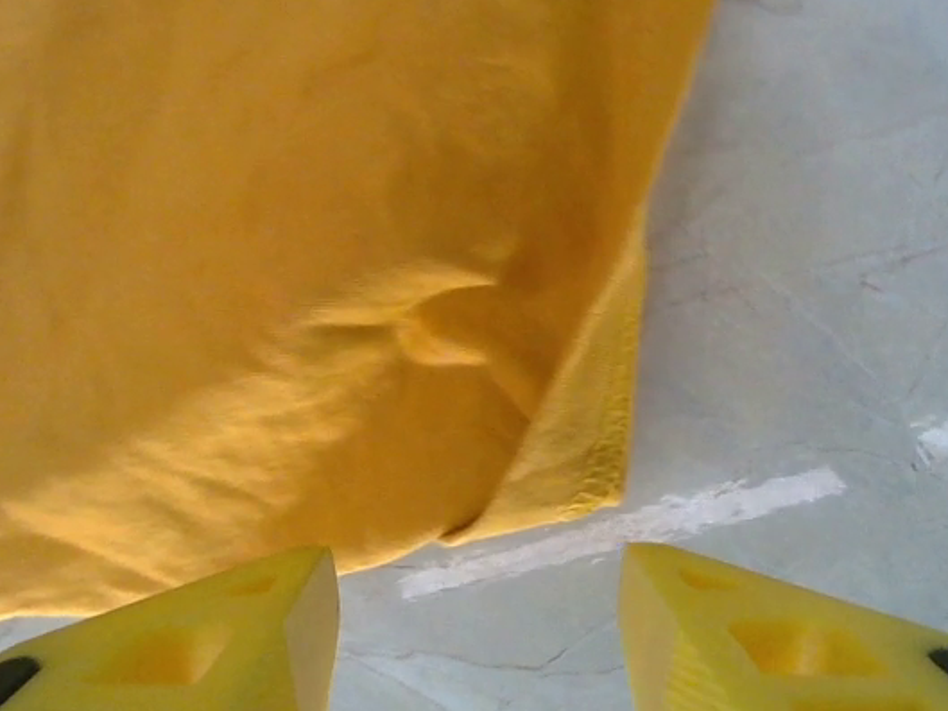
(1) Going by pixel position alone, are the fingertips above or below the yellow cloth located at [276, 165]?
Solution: In the frame, the fingertips are below the yellow cloth located at [276, 165].
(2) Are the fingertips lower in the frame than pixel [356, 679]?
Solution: No.
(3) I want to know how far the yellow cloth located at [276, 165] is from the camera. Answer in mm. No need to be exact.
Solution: From where the picture was taken, the yellow cloth is about 145 millimeters away.
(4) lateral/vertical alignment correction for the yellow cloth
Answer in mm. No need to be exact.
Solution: Lining the jaws up with the yellow cloth requires a translation of 41 millimeters to the left and 36 millimeters up.
